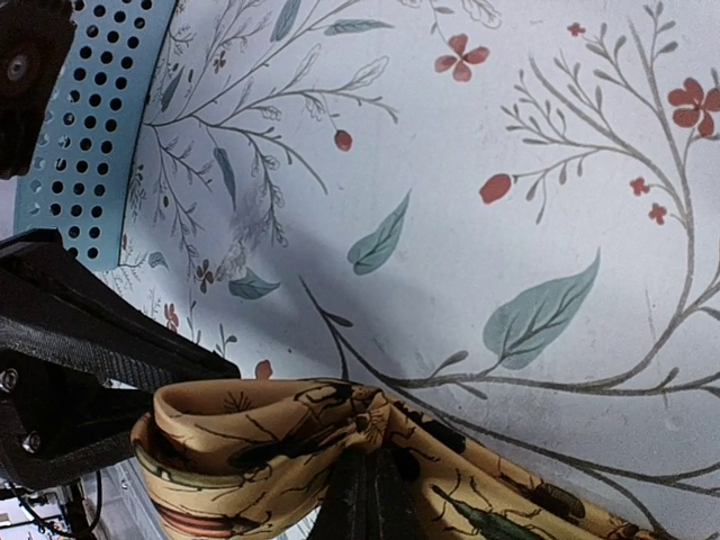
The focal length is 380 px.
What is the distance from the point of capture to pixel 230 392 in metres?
0.082

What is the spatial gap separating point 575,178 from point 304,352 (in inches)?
3.64

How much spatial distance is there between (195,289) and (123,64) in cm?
17.4

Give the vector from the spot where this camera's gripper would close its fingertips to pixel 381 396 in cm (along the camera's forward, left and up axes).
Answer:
(0.1, -0.4, 1.9)

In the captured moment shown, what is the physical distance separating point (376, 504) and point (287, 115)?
0.121 m

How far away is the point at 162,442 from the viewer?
7.0 cm

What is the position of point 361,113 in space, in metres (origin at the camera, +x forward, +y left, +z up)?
(0.106, 0.000, 0.045)

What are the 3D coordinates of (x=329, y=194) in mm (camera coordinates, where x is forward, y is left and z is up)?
(113, 10, 22)

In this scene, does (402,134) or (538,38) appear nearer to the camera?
(538,38)

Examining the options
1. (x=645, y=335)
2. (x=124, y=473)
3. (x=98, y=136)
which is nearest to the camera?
(x=645, y=335)

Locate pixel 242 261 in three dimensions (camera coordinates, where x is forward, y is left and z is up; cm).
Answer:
(14.1, 4.5, 0.2)

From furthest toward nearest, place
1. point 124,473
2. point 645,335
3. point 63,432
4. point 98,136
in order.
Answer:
point 124,473
point 98,136
point 63,432
point 645,335

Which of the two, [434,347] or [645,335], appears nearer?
[645,335]

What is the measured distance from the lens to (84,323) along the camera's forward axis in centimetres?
7.7

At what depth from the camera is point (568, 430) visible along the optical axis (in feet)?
0.230

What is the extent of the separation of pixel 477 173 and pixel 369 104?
0.040 m

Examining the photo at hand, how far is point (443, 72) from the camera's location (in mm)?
89

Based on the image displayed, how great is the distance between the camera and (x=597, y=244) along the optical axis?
2.67 inches

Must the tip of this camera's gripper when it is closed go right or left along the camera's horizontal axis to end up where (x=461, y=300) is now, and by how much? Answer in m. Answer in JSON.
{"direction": "right", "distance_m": 0.022}

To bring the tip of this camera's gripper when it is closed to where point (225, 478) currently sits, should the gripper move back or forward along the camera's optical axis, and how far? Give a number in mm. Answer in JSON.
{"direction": "back", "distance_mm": 26}

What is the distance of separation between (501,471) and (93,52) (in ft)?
0.966

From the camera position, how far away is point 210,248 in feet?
0.514

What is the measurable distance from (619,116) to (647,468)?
0.075m

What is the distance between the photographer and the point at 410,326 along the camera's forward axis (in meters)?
0.096

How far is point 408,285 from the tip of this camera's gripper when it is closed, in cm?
4.9

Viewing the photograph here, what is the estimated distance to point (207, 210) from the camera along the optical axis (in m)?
0.159
